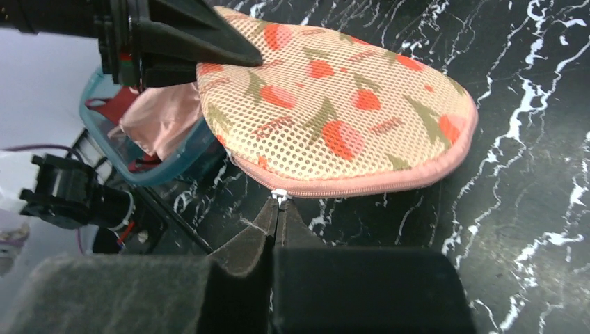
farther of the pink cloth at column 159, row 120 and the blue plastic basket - The pink cloth
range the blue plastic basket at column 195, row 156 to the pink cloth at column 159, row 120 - 0.14 metres
